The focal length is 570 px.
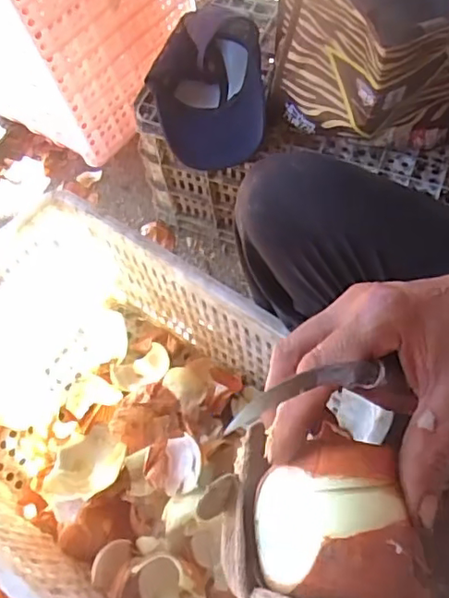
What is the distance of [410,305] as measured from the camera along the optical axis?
27.0 cm

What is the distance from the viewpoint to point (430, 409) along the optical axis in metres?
0.27

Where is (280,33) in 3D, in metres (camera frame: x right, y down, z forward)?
(0.072, -0.342, 0.702)

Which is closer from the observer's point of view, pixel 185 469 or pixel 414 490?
pixel 414 490

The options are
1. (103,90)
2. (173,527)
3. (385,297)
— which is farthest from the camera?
(103,90)

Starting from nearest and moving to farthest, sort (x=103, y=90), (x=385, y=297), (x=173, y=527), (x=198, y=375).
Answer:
(x=385, y=297)
(x=173, y=527)
(x=198, y=375)
(x=103, y=90)

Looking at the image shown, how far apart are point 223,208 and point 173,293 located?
21.4 centimetres

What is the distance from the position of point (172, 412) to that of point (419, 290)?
1.773ft

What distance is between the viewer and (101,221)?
2.301 ft

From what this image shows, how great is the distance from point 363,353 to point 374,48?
38.0 centimetres

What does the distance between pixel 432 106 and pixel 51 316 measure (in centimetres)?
63.6

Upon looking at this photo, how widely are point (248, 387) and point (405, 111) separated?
439mm

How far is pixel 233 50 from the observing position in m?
0.76

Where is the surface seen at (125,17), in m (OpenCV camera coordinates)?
(-0.152, -0.430, 0.841)

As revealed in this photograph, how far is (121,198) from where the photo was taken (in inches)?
40.80

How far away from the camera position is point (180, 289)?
0.72 metres

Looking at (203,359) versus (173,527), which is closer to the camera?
(173,527)

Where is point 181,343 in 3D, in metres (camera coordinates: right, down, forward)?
(-0.065, 0.066, 0.903)

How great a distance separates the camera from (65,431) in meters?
0.81

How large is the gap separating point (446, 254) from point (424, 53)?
0.720 feet

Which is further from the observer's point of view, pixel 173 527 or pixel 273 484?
pixel 173 527

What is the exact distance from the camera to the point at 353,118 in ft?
2.15

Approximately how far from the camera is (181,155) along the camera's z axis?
740 millimetres
